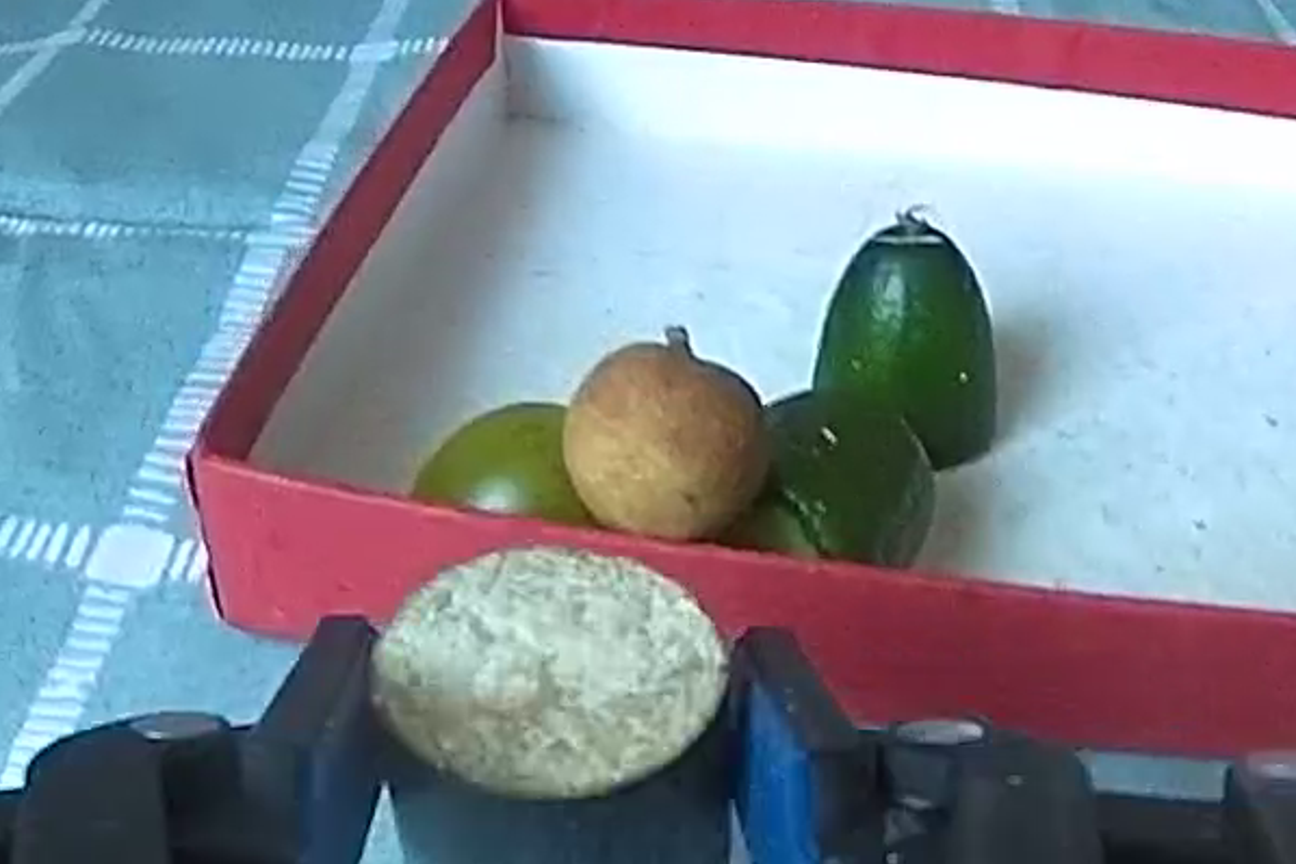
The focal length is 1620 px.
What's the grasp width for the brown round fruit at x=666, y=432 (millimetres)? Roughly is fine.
To grasp the brown round fruit at x=666, y=432, the gripper must open about 26 mm.

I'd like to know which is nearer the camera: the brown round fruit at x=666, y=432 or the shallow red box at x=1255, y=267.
In the comparison between the brown round fruit at x=666, y=432 and the shallow red box at x=1255, y=267, the closer to the camera is the brown round fruit.

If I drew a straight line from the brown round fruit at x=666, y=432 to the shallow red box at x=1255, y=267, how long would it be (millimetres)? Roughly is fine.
The estimated distance from the shallow red box at x=1255, y=267 to the brown round fruit at x=666, y=432 is 180 mm.

